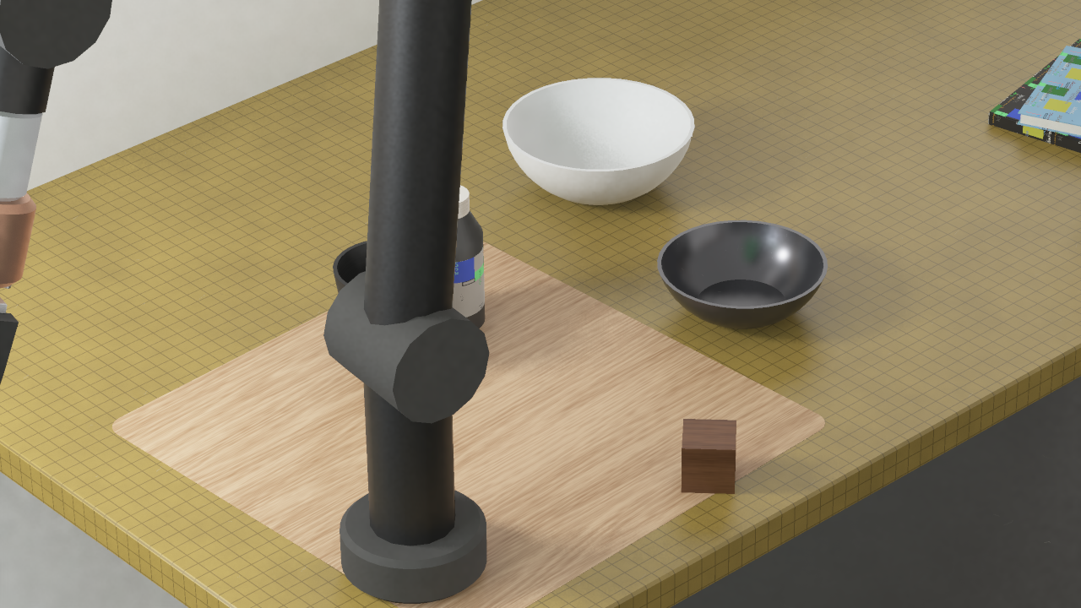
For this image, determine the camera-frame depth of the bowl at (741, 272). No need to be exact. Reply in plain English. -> Its depth is about 2.7 m.
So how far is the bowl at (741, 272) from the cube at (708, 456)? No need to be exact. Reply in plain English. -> Approximately 0.3 m.
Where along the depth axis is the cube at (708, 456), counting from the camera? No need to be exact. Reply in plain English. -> That's 2.5 m.
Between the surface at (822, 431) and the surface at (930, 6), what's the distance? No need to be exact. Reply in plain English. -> Somewhere around 0.7 m.
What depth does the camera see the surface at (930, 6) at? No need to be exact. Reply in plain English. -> It's 3.1 m away.
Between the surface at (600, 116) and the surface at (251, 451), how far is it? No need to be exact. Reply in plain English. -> Best guess: 0.5 m.
